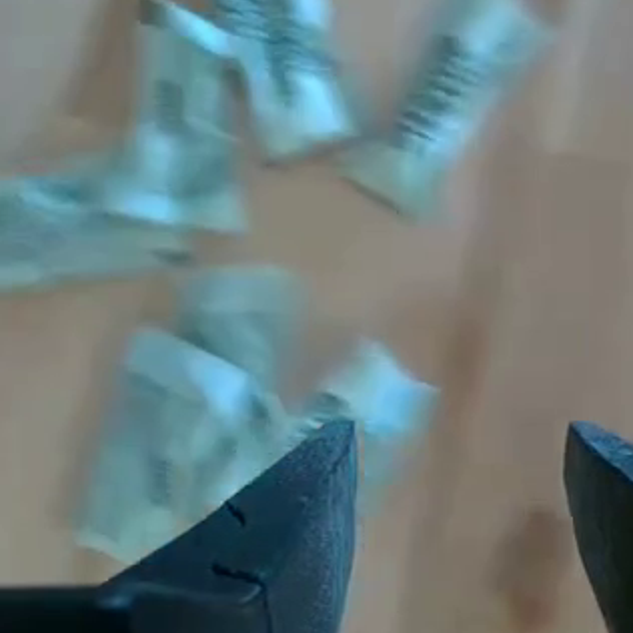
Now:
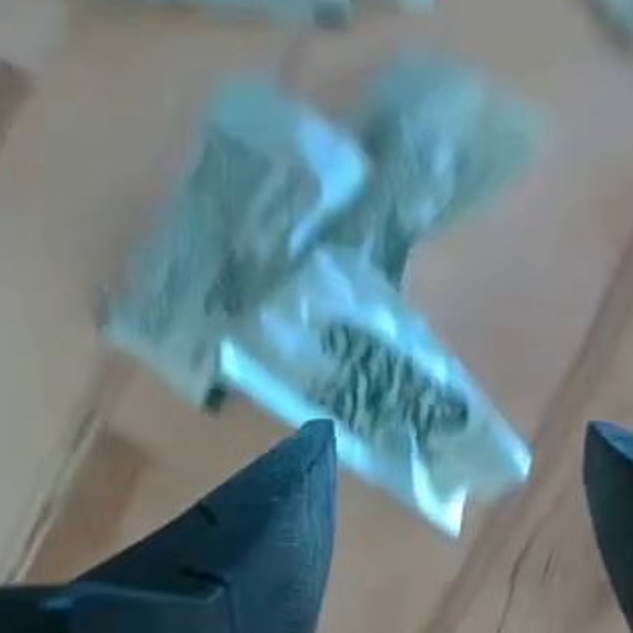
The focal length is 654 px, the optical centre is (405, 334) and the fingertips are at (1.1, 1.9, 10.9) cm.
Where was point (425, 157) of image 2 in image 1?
[275, 348]
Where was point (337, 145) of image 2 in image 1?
[218, 364]
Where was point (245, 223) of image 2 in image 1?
[158, 436]
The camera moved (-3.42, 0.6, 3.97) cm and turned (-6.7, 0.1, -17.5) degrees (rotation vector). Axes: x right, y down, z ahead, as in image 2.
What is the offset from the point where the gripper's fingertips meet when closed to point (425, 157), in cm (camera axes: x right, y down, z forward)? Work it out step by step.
Match in image 1: (275, 348)
Lens distortion: small
With the camera's turn undone = (275, 348) rotated by (6.7, -0.1, 17.5) degrees = (286, 232)
Shift in x = 286 - 425 = -139 px
Pixels from centre = 286 - 405 = -119 px
Depth = (focal length * move right - pixels from centre * move ahead) / shift = (654 * (-3.42) - (-119) * 3.97) / (-139) = (-2236.68 - (-472.43)) / (-139) = -1764.25 / (-139) = 12.7 cm
Right of the camera = (x - centre x) * depth / focal length = (425 - 405) * 12.7 / 654 = 0.4 cm
Down from the camera = (y - centre y) * depth / focal length = (157 - 334) * 12.7 / 654 = -3.4 cm
From the fingertips = (right, down, depth) - fingertips = (0.4, -3.4, 12.7) - (1.1, 1.9, 10.9) = (-0.7, -5.3, 1.8) cm
Between the fingers? no
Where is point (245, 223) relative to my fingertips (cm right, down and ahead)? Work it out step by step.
Match in image 1: (158, 436)
Lens distortion: small
With the camera's turn undone = (158, 436) rotated by (6.7, -0.1, 17.5) degrees = (150, 281)
Shift in x = 150 - 245 = -95 px
Pixels from centre = 150 - 405 = -255 px
Depth = (focal length * move right - pixels from centre * move ahead) / shift = (654 * (-3.42) - (-255) * 3.97) / (-95) = (-2236.68 - (-1012.35)) / (-95) = -1224.33 / (-95) = 12.9 cm
Right of the camera = (x - centre x) * depth / focal length = (245 - 405) * 12.9 / 654 = -3.2 cm
Down from the camera = (y - centre y) * depth / focal length = (223 - 334) * 12.9 / 654 = -2.2 cm
From the fingertips = (right, down, depth) - fingertips = (-3.2, -2.2, 12.9) - (1.1, 1.9, 10.9) = (-4.3, -4.1, 2.0) cm
Between the fingers? no
